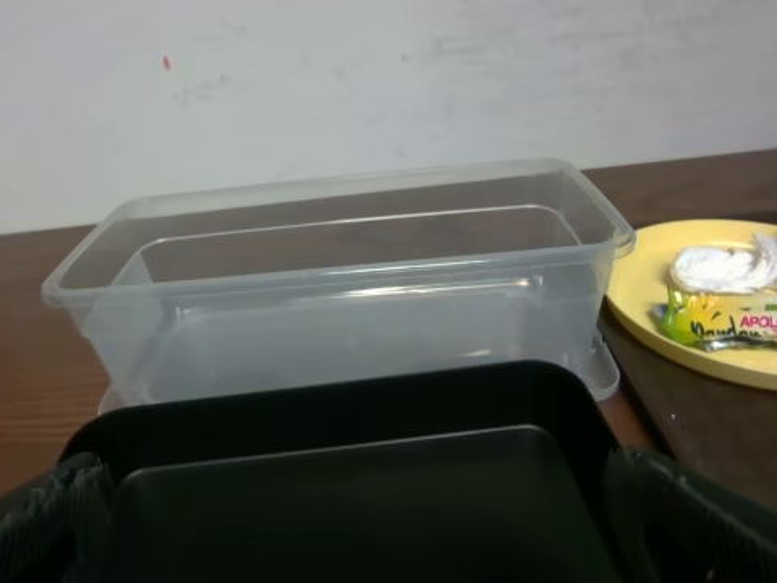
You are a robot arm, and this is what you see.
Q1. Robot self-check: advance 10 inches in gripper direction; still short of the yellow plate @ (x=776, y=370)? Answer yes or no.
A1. No.

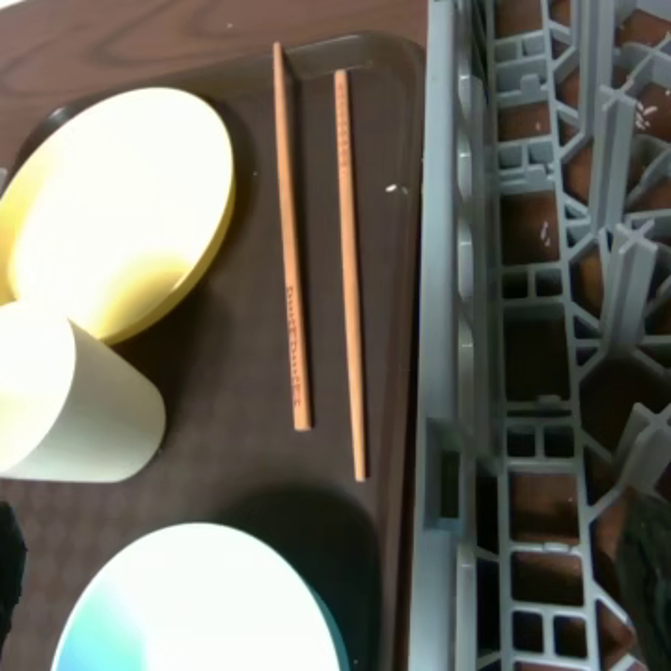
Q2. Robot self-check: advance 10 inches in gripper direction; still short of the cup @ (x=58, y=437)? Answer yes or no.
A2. No.

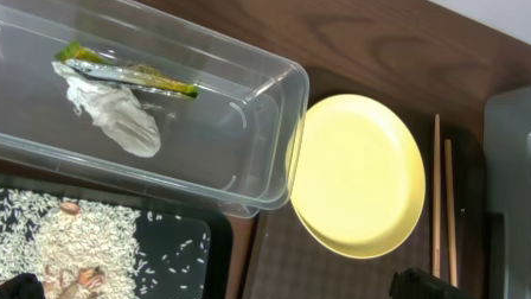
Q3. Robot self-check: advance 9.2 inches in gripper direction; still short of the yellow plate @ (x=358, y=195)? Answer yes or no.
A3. Yes.

